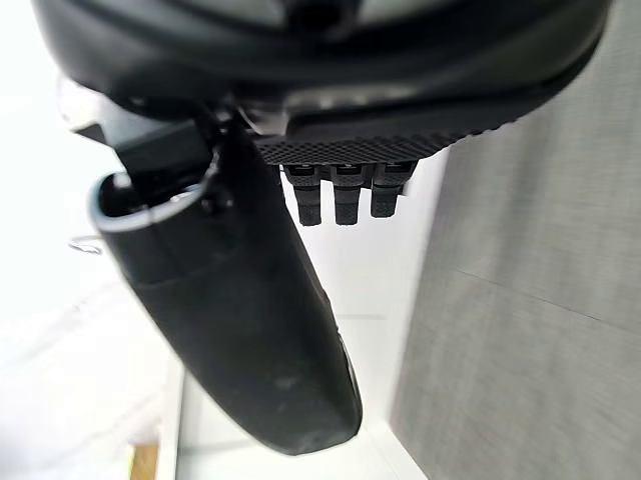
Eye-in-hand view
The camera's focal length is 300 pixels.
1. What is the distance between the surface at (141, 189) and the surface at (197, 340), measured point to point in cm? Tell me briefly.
The surface at (197, 340) lies at a distance from the surface at (141, 189) of about 3.0 centimeters.
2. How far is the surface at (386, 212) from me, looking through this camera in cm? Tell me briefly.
The depth of the surface at (386, 212) is 19.3 centimeters.
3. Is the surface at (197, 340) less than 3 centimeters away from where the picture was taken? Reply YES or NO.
NO.
